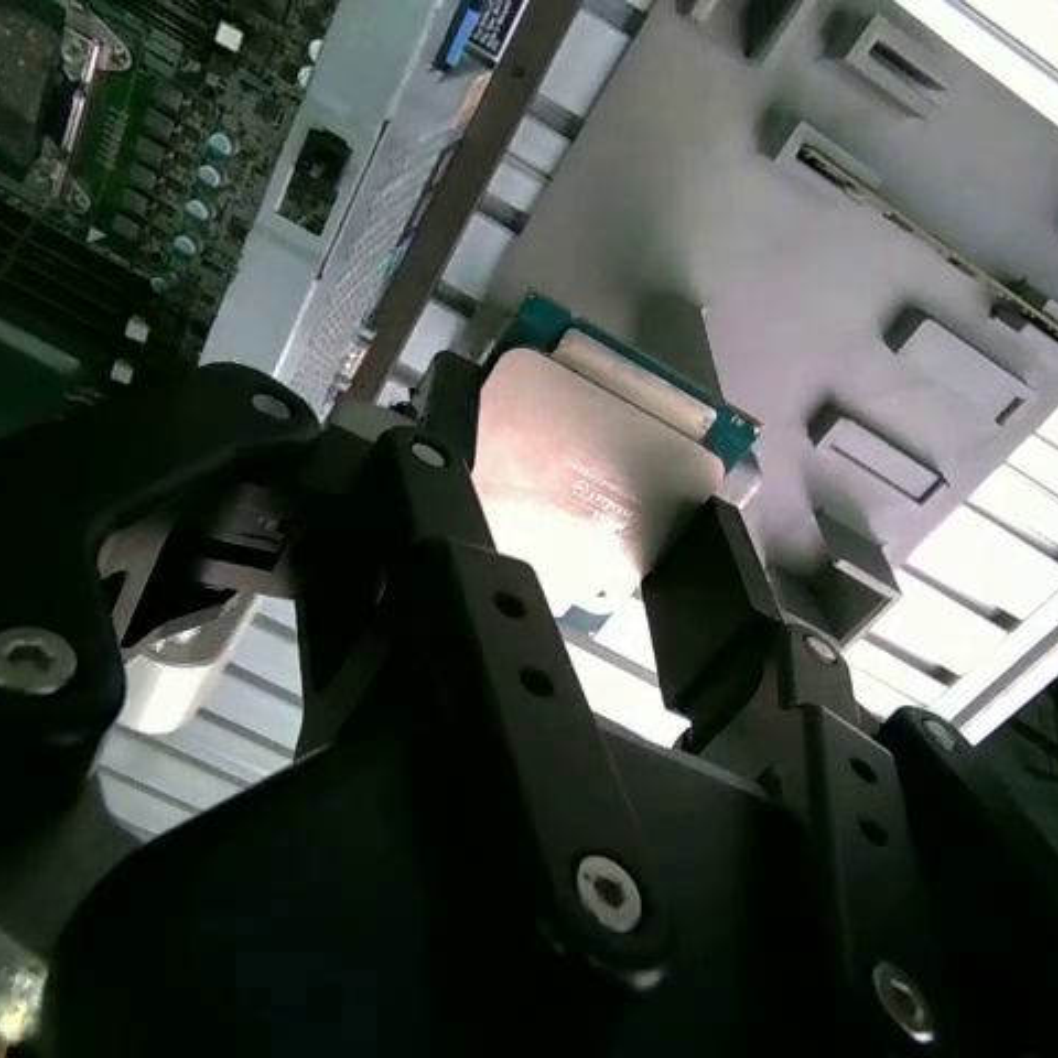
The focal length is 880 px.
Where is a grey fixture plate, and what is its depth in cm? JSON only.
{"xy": [843, 320], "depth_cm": 34.0}
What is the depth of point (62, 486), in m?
0.08
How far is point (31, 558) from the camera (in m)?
0.07
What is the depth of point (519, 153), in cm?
32.7
